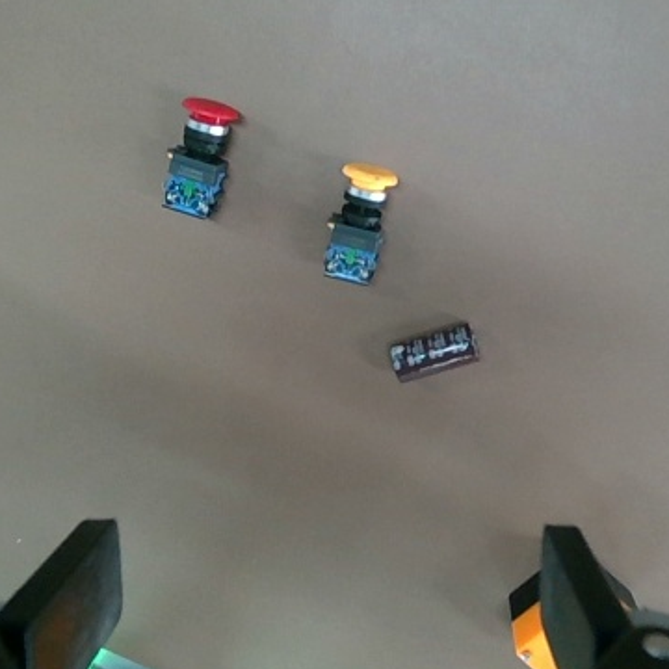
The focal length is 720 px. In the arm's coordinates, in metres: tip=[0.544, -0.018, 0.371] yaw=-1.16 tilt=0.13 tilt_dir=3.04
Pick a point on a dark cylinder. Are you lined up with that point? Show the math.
Dark cylinder: pixel (435, 352)
Going straight down, the gripper lands at: (399, 246)
Error right in the picture ≈ 0.027 m
Error up in the picture ≈ -0.074 m
Picture right, in the arm's axes = (cos(yaw), sin(yaw)) = (cos(-1.16), sin(-1.16)) = (0.399, -0.917)
Picture up, in the arm's axes = (-sin(yaw), cos(yaw)) = (0.917, 0.399)
Move = error right · picture right + error up · picture up = 0.027 · (0.399, -0.917) + (-0.074) · (0.917, 0.399) = (-0.057, -0.054) m
Goal = tip + move = (0.544, -0.018) + (-0.057, -0.054) = (0.487, -0.072) m
Distance to move = √((-0.057)² + (-0.054)²) = 0.079 m
Lined up (within 0.02 m)? 0.079 ≥ 0.02, so no
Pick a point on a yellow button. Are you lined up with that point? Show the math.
Yellow button: pixel (361, 227)
Going straight down, the gripper lands at: (399, 246)
Error right in the picture ≈ -0.025 m
Error up in the picture ≈ 0.017 m
Picture right, in the arm's axes = (cos(yaw), sin(yaw)) = (cos(-1.16), sin(-1.16)) = (0.399, -0.917)
Picture up, in the arm's axes = (-sin(yaw), cos(yaw)) = (0.917, 0.399)
Move = error right · picture right + error up · picture up = -0.025 · (0.399, -0.917) + 0.017 · (0.917, 0.399) = (0.006, 0.030) m
Goal = tip + move = (0.544, -0.018) + (0.006, 0.030) = (0.550, 0.012) m
Distance to move = √(0.006² + 0.030²) = 0.031 m
Lined up (within 0.02 m)? 0.031 ≥ 0.02, so no
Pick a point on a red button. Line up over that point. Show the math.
Red button: pixel (199, 160)
Going straight down, the gripper lands at: (399, 246)
Error right in the picture ≈ -0.136 m
Error up in the picture ≈ 0.064 m
Picture right, in the arm's axes = (cos(yaw), sin(yaw)) = (cos(-1.16), sin(-1.16)) = (0.399, -0.917)
Picture up, in the arm's axes = (-sin(yaw), cos(yaw)) = (0.917, 0.399)
Move = error right · picture right + error up · picture up = -0.136 · (0.399, -0.917) + 0.064 · (0.917, 0.399) = (0.004, 0.150) m
Goal = tip + move = (0.544, -0.018) + (0.004, 0.150) = (0.548, 0.132) m
Distance to move = √(0.004² + 0.150²) = 0.150 m
Already lined up (within 0.02 m)? 0.150 ≥ 0.02, so no
